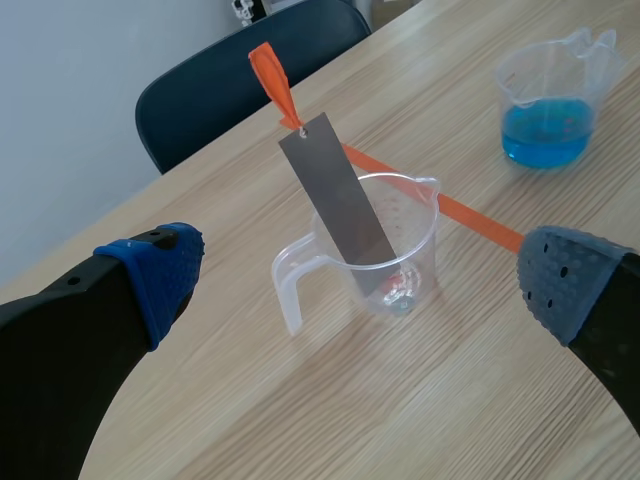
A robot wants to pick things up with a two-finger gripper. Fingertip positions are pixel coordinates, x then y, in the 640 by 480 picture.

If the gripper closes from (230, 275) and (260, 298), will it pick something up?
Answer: No

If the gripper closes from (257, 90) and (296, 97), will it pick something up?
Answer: Yes

